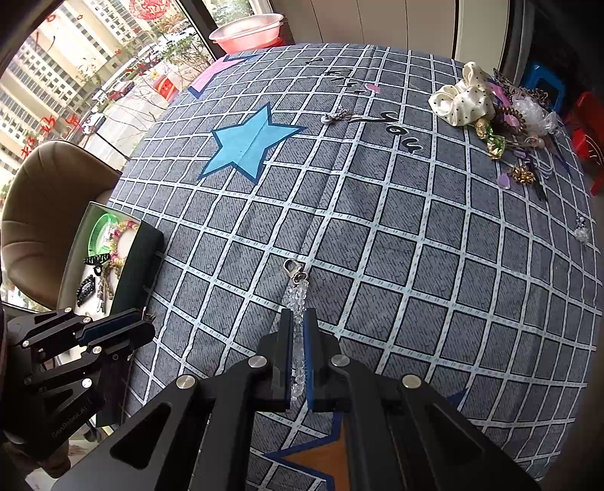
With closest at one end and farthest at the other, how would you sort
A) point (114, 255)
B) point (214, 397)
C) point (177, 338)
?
point (214, 397), point (177, 338), point (114, 255)

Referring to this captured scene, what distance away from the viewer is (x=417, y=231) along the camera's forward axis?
0.548 ft

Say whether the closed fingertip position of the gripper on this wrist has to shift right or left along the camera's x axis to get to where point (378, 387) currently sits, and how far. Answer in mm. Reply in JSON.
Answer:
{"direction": "right", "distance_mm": 28}

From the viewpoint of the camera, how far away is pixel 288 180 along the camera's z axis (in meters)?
0.212

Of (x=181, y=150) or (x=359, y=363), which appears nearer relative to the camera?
(x=359, y=363)

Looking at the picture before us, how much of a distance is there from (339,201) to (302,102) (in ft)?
0.528

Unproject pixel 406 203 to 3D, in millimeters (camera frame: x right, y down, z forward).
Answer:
(93, -46, 176)

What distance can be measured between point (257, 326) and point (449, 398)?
16.4 centimetres

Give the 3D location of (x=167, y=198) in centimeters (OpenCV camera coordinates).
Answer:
(-16.1, -7.5, 25.3)

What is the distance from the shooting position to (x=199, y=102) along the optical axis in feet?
1.032

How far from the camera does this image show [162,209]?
0.251 meters

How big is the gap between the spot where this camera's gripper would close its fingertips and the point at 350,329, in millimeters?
52

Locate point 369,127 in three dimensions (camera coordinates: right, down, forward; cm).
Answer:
(7.8, -13.8, 20.7)

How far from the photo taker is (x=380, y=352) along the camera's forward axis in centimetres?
15.1

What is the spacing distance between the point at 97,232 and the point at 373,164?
1.344 ft

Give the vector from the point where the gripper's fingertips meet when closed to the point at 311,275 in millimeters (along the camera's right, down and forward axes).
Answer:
(11, -23, 49)

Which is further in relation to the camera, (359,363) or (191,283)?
(191,283)

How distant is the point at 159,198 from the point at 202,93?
0.238 meters

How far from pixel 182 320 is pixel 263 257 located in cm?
10.1

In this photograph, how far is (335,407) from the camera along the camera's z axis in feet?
0.228

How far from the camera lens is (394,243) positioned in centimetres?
16.8

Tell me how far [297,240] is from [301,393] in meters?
0.121

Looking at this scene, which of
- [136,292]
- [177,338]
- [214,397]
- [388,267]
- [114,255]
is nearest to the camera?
[214,397]

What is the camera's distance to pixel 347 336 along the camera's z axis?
16.0cm

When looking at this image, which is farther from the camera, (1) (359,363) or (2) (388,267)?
(2) (388,267)

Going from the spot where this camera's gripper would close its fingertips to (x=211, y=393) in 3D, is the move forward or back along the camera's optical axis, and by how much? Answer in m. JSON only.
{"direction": "back", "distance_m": 0.061}

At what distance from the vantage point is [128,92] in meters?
1.463
